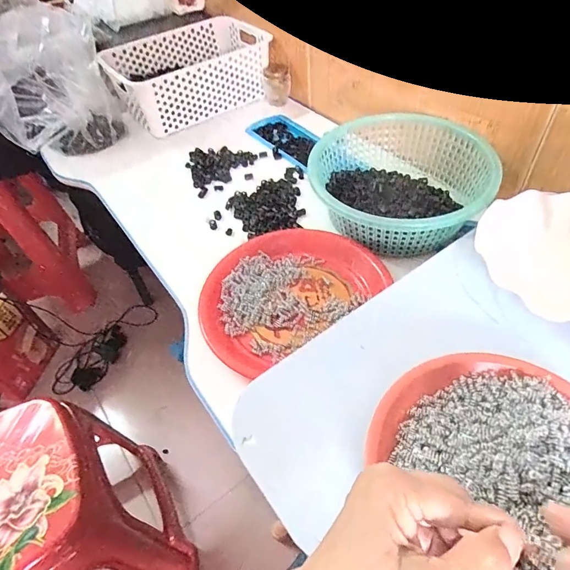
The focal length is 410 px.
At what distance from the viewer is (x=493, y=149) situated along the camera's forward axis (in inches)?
21.15

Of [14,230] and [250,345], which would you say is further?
[14,230]

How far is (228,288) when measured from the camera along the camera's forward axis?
520 mm

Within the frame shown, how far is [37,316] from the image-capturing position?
1.13m

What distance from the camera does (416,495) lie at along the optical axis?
0.709ft

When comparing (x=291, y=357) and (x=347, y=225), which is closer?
(x=291, y=357)

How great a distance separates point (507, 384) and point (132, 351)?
106.6 cm

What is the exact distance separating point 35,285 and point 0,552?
0.92 meters

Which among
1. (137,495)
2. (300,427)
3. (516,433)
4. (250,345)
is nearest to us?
(516,433)

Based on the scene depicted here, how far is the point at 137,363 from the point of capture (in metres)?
1.17

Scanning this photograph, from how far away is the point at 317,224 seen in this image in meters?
0.60

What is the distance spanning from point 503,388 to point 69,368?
1129 millimetres

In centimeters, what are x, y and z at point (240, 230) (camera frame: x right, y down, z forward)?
(-6.5, -8.0, 60.6)

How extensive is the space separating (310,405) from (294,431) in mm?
27

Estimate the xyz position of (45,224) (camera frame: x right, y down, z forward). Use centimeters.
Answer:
(-73.7, -18.6, 127.8)

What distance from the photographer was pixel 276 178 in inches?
26.33

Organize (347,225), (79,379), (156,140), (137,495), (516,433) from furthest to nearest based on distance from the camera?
(79,379) > (137,495) > (156,140) > (347,225) > (516,433)

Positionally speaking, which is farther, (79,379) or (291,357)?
(79,379)

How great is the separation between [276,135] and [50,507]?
2.295 ft

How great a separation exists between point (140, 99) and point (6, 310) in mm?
650

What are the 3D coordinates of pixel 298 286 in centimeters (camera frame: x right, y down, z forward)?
(1.7, 0.2, 52.6)

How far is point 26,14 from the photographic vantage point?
0.70 metres

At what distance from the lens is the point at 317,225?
0.60 m
